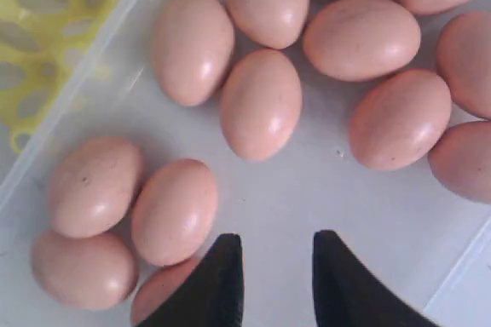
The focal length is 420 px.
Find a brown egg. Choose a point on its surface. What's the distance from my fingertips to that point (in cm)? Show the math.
Where the fingertips would meet: pixel (276, 264), depth: about 12.0 cm
Brown egg: pixel (362, 37), depth: about 20.1 cm
Forward = object depth - fingertip depth = 20.1 - 12.0 = 8.1 cm
Right of the fingertips: about 4.2 cm
Down from the fingertips: about -8.6 cm
Total distance = sqrt(forward^2 + right^2 + down^2) = sqrt(8.1^2 + 4.2^2 + (-8.6)^2) = 12.5 cm
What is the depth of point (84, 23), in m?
0.23
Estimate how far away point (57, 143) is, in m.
0.25
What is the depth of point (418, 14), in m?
0.22
